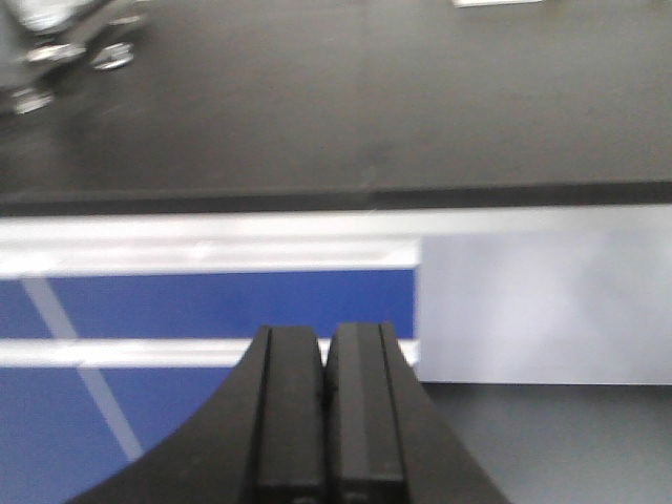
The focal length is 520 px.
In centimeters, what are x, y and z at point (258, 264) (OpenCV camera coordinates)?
(-6.3, 3.4, 50.0)

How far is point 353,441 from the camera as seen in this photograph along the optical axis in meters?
0.08

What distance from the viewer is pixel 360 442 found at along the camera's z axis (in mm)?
79

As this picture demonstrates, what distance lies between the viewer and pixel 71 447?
727mm

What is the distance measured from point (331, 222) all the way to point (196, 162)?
0.15m

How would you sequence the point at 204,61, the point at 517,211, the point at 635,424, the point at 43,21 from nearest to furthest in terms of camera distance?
the point at 517,211 < the point at 43,21 < the point at 204,61 < the point at 635,424

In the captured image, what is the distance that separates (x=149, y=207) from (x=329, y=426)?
0.41 metres

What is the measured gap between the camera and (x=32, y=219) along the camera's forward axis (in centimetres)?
48.6

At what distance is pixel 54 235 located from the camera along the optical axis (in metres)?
0.49

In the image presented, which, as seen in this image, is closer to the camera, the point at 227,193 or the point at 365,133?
the point at 227,193

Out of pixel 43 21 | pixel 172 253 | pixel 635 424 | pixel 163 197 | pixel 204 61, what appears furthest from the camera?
pixel 635 424

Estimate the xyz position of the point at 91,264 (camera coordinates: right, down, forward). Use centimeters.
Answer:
(-22.9, 3.5, 51.7)

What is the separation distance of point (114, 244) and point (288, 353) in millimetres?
435

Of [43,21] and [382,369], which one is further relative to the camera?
[43,21]

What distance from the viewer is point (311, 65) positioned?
66.6 cm

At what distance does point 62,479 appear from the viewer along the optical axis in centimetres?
80.2

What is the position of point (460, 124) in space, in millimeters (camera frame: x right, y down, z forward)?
(133, -102, 506)

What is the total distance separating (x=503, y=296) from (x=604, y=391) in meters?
0.41

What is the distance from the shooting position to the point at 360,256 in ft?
1.60

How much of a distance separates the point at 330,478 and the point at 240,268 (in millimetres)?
431

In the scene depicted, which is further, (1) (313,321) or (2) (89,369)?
(2) (89,369)

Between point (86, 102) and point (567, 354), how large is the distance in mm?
1067

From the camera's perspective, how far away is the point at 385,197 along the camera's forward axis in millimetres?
438
